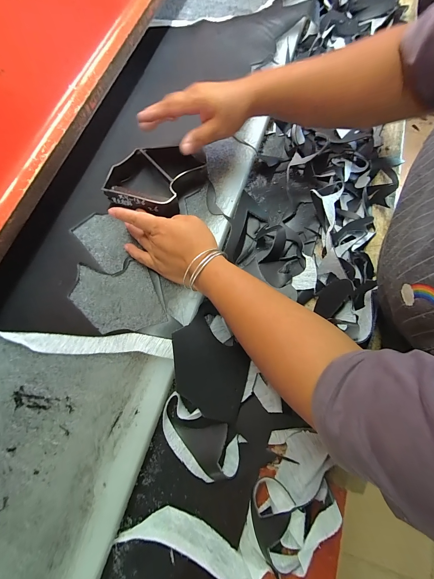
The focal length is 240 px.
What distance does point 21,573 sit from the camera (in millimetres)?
269

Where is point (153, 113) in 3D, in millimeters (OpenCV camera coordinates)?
(-80, -229, 310)

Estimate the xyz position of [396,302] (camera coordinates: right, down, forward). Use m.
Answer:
(0.149, 0.010, 0.196)

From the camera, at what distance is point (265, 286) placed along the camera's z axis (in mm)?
274

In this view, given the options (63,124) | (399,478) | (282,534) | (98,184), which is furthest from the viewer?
(98,184)

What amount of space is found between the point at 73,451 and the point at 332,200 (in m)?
0.473

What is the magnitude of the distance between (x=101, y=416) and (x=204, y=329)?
15.9 centimetres

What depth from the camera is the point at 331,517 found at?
24.4cm

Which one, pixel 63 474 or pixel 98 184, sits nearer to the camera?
pixel 63 474

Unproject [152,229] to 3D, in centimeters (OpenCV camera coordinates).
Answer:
(-8.0, -7.7, 30.8)

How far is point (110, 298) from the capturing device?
13.69 inches

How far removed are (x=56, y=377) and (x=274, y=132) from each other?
53.5 cm

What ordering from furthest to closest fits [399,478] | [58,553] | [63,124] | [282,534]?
[63,124] → [58,553] → [282,534] → [399,478]

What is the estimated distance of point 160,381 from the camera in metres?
0.316

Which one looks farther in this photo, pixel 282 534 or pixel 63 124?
pixel 63 124

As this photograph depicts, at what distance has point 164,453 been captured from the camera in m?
0.324

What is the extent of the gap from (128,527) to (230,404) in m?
0.177

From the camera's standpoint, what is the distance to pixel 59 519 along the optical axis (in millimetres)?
280

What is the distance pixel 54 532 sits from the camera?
0.910 feet

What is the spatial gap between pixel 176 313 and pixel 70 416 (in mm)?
173

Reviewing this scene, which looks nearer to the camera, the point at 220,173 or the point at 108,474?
the point at 108,474

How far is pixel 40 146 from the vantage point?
330 millimetres

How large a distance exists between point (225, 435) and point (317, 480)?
0.108 metres
